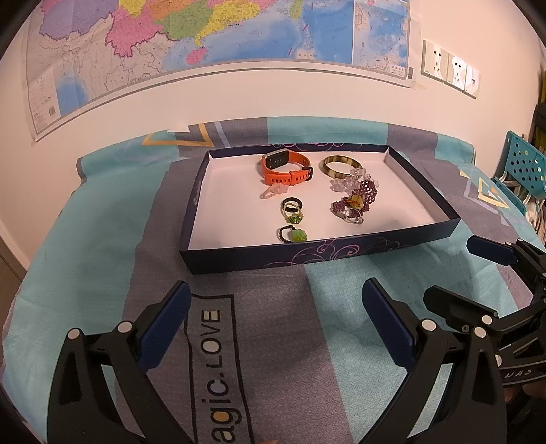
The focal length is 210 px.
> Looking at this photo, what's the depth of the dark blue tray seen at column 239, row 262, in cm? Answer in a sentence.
In this image, the depth of the dark blue tray seen at column 239, row 262 is roughly 16.8 centimeters.
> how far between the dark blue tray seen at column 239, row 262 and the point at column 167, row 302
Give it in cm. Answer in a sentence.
The 3D distance between the dark blue tray seen at column 239, row 262 and the point at column 167, row 302 comes to 8.8 centimeters.
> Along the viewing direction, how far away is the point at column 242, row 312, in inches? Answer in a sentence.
The distance from the camera to the point at column 242, row 312 is 5.9 inches.
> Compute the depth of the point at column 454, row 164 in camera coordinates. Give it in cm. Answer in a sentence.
The estimated depth of the point at column 454, row 164 from the camera is 34.5 centimeters.
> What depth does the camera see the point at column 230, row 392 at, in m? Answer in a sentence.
From the viewpoint of this photo, the point at column 230, row 392 is 0.105 meters away.
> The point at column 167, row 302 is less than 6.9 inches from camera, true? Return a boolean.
true
